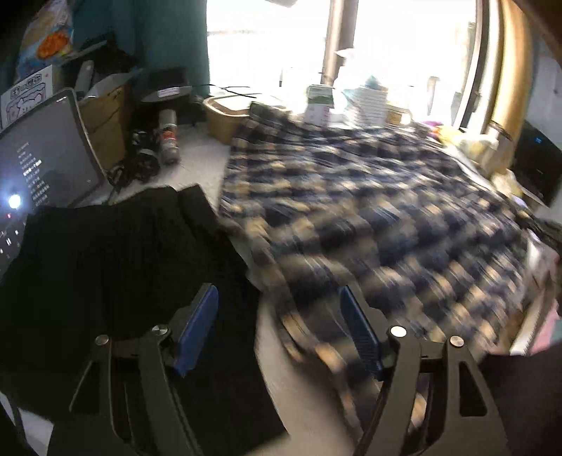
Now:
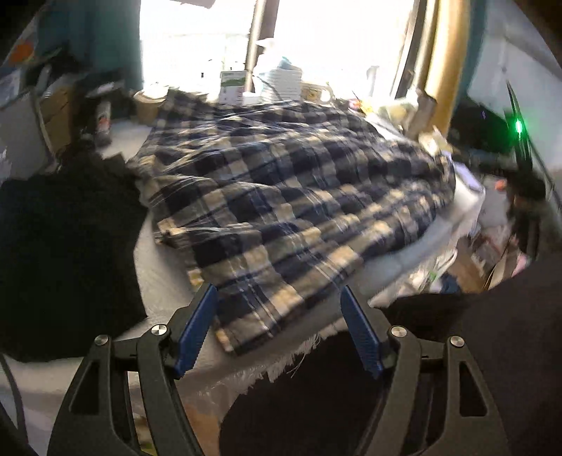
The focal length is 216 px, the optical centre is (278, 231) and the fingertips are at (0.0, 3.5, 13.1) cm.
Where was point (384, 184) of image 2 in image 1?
[481, 258]
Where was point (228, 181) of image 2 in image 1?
[360, 267]
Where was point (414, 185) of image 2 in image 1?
[503, 258]
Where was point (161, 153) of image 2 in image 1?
[268, 211]
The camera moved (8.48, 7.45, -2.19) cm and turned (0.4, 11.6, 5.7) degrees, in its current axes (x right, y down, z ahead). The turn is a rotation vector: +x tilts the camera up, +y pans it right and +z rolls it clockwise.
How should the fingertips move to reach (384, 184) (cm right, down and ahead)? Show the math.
Same point in image 1: (481, 258)
Lens distortion: too large to triangulate
Estimated depth ≈ 25.7 cm
Right of the camera ≈ 14.0 cm
Down from the camera ≈ -6.2 cm
From the fingertips = (right, down, depth) - fingertips = (14.0, -6.2, 25.7) - (0.0, 3.5, 13.1) = (14.0, -9.7, 12.6) cm
Between the fingers? no
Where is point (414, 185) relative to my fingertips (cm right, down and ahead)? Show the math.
Same point in image 1: (503, 258)
Lens distortion: too large to triangulate
Estimated depth ≈ 25.1 cm
Right of the camera ≈ 18.8 cm
Down from the camera ≈ -6.4 cm
From the fingertips = (right, down, depth) - fingertips = (18.8, -6.4, 25.1) - (0.0, 3.5, 13.1) = (18.8, -9.9, 12.0) cm
Between the fingers? no
